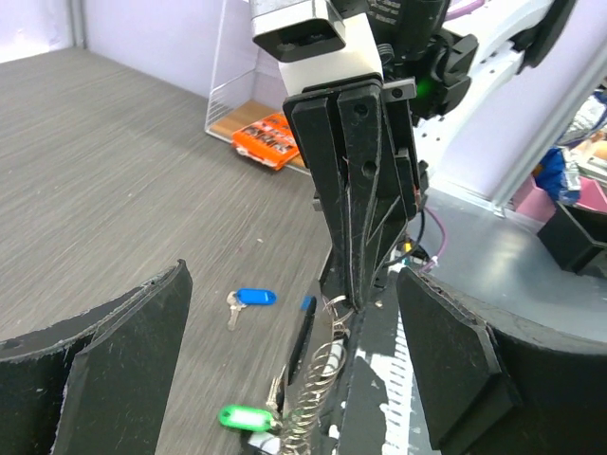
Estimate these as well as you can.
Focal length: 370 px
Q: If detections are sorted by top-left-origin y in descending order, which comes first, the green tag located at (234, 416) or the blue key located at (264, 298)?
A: the green tag
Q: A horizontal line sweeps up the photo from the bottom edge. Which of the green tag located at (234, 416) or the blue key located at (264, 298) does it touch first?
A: the green tag
